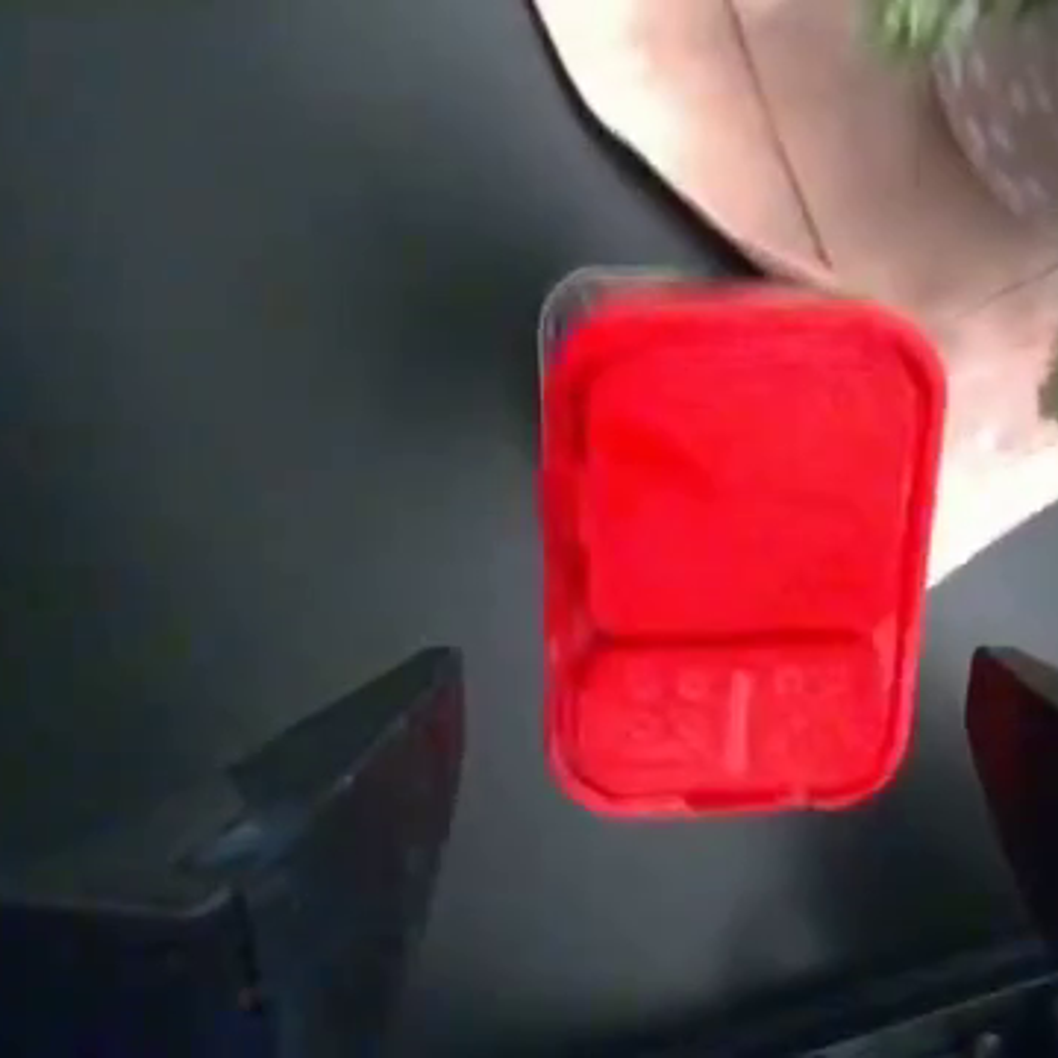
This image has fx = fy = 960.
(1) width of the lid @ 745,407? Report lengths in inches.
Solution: Roughly 1.8 inches.
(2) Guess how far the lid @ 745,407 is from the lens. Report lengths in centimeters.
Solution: Roughly 10.6 centimeters.
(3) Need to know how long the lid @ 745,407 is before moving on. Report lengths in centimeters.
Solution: Roughly 6.5 centimeters.
